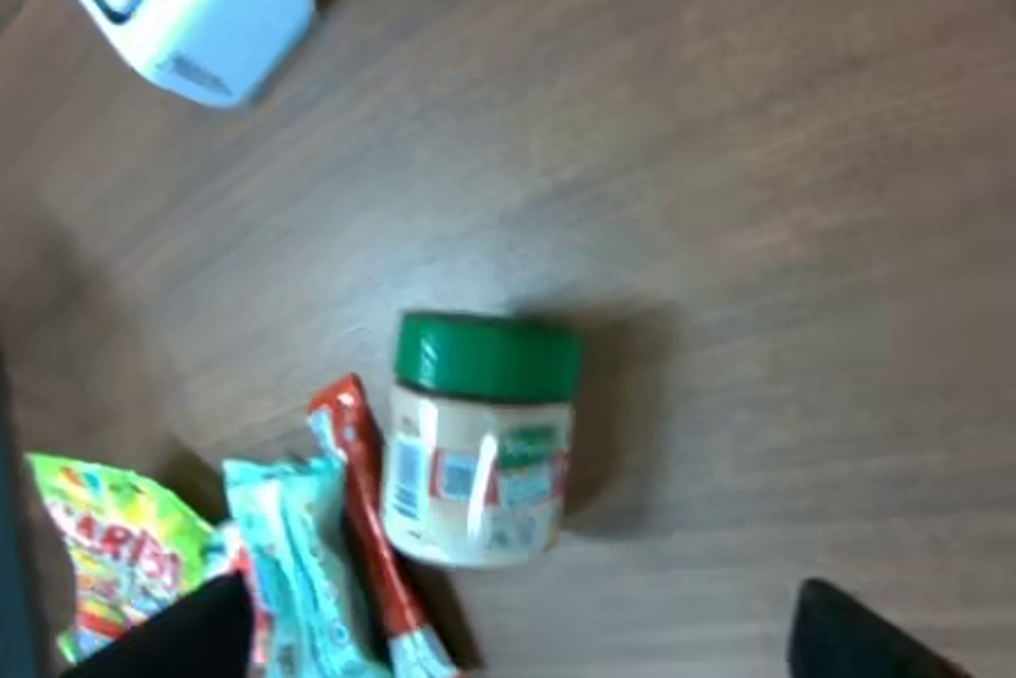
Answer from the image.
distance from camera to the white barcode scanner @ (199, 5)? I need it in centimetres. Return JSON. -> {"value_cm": 33.6}
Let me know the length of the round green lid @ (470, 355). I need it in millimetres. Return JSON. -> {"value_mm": 63}
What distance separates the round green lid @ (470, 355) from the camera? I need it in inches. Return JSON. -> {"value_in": 9.4}
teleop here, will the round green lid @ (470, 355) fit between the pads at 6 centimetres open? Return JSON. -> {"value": true}
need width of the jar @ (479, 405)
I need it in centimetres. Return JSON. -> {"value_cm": 6.2}
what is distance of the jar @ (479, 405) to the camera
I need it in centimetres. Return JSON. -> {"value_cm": 23.8}
